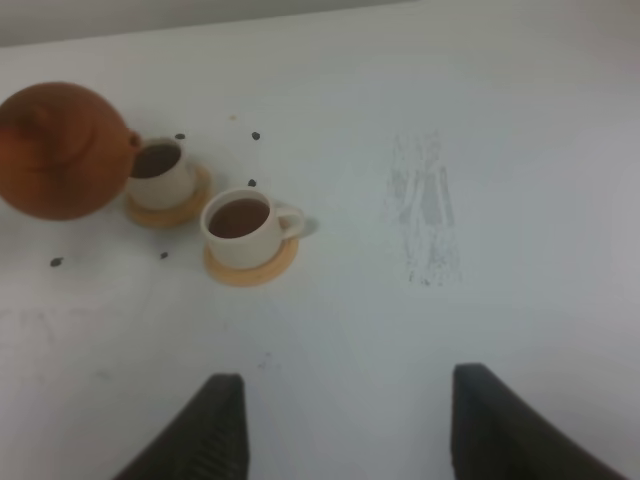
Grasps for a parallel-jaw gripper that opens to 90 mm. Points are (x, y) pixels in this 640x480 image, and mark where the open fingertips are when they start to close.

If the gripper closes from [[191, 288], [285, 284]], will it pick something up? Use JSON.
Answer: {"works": false, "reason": "slips"}

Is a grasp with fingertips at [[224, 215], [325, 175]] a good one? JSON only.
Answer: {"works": false, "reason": "finger_hits_object"}

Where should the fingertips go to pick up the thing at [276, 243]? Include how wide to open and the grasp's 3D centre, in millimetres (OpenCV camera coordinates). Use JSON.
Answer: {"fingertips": [[202, 260], [307, 210]], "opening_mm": 90, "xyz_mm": [-47, -7, 461]}

